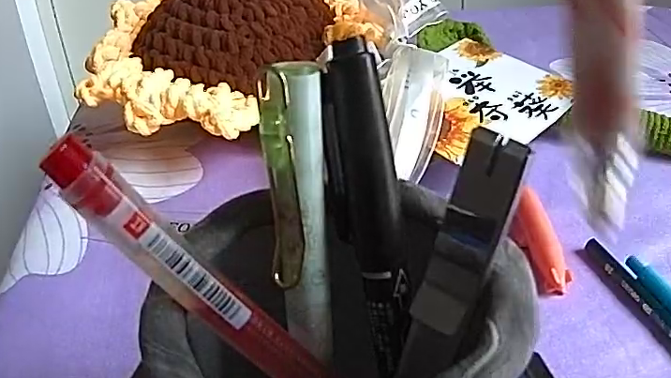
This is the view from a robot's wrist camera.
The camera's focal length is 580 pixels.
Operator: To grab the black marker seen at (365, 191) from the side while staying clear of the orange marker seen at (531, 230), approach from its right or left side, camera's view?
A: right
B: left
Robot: B
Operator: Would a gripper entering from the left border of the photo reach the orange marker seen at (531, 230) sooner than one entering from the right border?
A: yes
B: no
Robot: B
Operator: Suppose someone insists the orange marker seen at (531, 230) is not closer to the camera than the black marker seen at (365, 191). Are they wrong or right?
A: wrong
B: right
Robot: B
